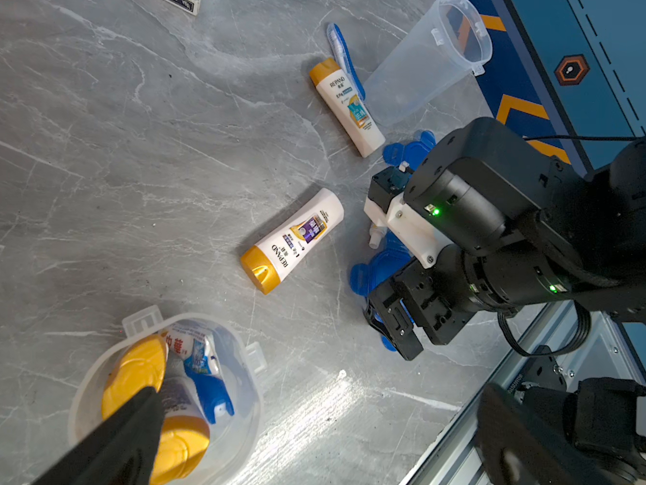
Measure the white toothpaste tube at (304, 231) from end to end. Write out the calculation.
True size: about 11.9 cm
Edge pixels: (250, 278), (339, 201)
Size in pixels = sqrt((339 - 250)^2 + (278 - 201)^2) = 118 px
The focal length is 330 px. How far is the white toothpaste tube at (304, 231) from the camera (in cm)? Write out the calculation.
Distance from the camera = focal length * true size / size in pixels = 330 * 11.9 / 118 = 33.3 cm
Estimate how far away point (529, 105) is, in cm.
59.1
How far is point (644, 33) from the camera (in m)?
0.454
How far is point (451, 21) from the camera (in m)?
0.345
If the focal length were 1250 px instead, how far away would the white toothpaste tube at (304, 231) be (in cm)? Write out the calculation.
Distance from the camera = focal length * true size / size in pixels = 1250 * 11.9 / 118 = 126.1 cm
